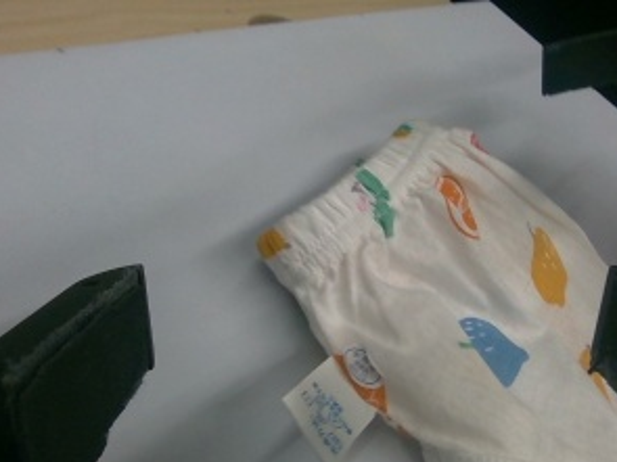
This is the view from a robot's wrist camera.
### For this photo, is the trousers or the white care label closer to the camera?
white care label

### What gripper opening do I need for the white care label in millimeters? Number only.
20

### I'd like the distance from the camera to the waistband. Give it in millimeters. Number only.
156

